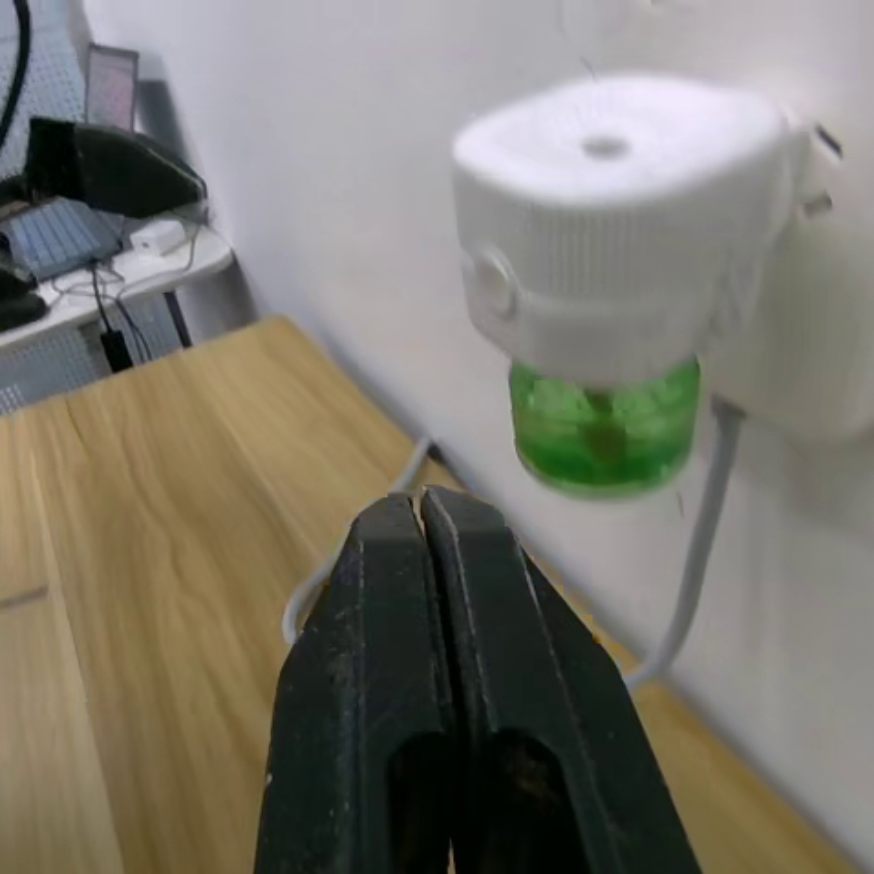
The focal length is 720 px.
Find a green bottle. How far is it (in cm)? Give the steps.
Position in the image: (617, 439)
Endpoints: (515, 430), (694, 428)
Span in pixels = sqrt((694 - 515)^2 + (430 - 428)^2) = 179 px
Physical span: about 4.3 cm
Depth = focal length * physical span / span in pixels = 720 * 4.3 / 179 = 17.3 cm
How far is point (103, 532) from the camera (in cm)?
49.2
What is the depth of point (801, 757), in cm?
27.2
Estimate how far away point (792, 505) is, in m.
0.22
